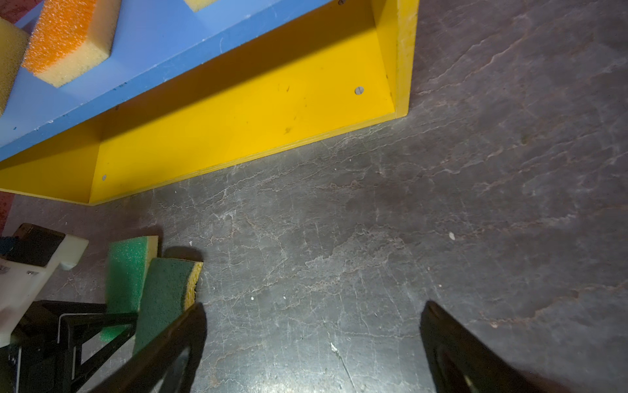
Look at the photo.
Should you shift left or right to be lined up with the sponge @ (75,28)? left
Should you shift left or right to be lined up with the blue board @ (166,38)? left
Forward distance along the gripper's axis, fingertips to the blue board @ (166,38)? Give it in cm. approximately 11.2 cm
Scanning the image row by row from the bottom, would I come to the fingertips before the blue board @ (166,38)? yes
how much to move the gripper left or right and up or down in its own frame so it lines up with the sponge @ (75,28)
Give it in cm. left: 17.4 cm, then up: 11.7 cm
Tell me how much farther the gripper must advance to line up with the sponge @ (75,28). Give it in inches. approximately 5.1 in
